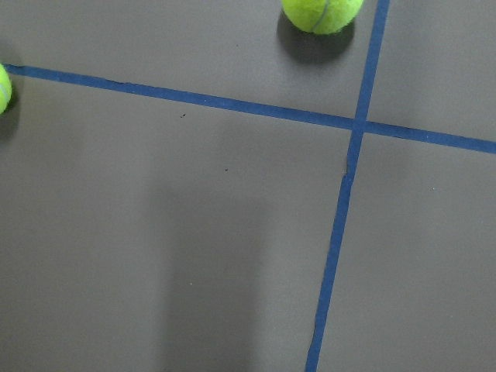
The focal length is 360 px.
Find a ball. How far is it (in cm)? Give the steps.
Pixel: (321, 17)
Edges: (287, 17), (354, 17)
Size in pixels = 354 − 287 = 67 px
Physical size ≈ 5.2 cm
Distance = focal length × physical size ÷ size in pixels = 360 × 5.2 ÷ 67 = 27.9 cm
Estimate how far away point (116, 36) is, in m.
0.341
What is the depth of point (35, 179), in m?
0.353
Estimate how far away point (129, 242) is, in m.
0.344
